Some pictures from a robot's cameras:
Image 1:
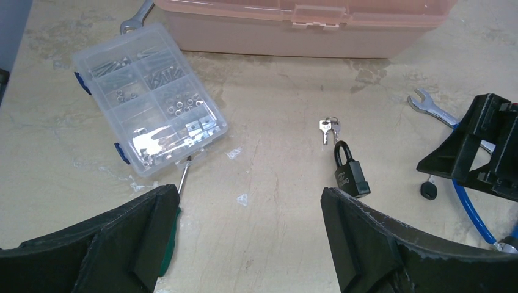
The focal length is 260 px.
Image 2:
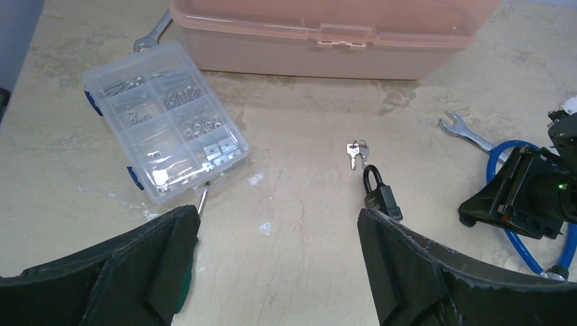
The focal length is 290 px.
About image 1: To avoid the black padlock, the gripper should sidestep left.
